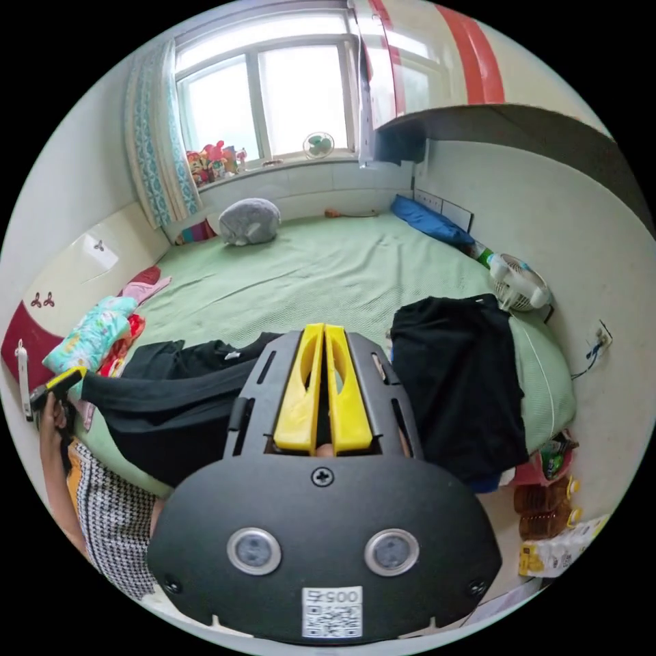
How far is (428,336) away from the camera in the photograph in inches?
11.24

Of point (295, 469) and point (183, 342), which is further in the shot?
point (183, 342)

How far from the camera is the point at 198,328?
0.60 meters

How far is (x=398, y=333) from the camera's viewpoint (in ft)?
1.06

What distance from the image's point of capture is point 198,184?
1069 mm

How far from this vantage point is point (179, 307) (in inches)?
28.44

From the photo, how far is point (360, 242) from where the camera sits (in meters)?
0.93

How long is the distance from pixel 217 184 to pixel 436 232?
160.4cm

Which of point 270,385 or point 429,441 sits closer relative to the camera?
point 270,385

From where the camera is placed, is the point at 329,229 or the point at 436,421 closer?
the point at 436,421

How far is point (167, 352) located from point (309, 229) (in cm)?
108.4

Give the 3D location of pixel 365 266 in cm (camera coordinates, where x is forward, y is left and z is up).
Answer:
(75.0, -16.1, 27.0)

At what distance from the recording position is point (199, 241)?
135.0 cm

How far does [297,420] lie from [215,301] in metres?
0.79

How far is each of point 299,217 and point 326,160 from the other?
506 mm

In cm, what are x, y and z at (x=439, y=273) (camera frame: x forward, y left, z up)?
(67.9, -45.8, 23.6)

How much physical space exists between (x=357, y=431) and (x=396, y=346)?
0.27m

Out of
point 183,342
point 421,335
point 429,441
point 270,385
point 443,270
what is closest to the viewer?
point 270,385

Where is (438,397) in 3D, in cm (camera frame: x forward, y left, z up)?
(23.3, -15.7, -9.1)

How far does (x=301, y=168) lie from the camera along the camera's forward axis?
111.6 centimetres

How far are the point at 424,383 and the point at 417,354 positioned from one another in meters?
0.05

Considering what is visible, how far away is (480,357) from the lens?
0.827 feet

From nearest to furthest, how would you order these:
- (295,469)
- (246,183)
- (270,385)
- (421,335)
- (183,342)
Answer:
1. (295,469)
2. (270,385)
3. (421,335)
4. (183,342)
5. (246,183)
